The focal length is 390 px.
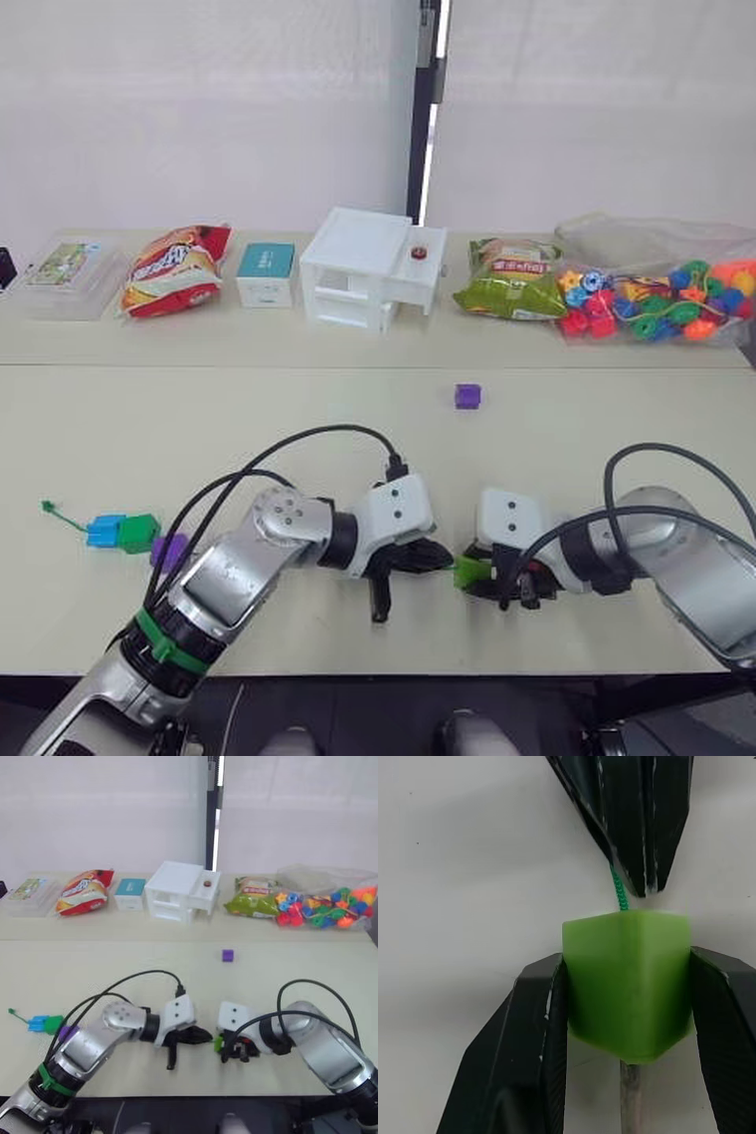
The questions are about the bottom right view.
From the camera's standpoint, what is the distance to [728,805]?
10.3 centimetres

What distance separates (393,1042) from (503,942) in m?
0.038

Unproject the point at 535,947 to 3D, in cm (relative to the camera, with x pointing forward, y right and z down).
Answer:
(10.3, -0.8, 0.1)

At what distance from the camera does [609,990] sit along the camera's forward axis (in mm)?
82

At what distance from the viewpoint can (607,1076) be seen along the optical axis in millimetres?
96

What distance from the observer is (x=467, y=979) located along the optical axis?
0.340ft

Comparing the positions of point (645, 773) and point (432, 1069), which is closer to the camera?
point (645, 773)

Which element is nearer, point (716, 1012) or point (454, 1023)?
point (716, 1012)

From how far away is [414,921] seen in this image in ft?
0.351

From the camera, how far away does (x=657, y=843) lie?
78mm

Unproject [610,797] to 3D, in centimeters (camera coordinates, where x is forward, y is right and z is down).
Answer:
(7.2, 0.8, -2.8)

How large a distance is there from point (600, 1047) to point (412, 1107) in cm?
5.2

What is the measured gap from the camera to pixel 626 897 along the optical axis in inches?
4.02

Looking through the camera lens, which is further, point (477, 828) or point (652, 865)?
point (477, 828)

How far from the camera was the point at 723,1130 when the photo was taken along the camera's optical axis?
0.073m

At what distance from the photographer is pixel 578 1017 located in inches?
3.59

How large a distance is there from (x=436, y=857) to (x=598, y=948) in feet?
0.179

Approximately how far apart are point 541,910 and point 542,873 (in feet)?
0.033

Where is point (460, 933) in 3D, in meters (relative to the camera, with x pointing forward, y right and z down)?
(0.105, -0.028, -0.003)

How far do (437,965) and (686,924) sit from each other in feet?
0.213
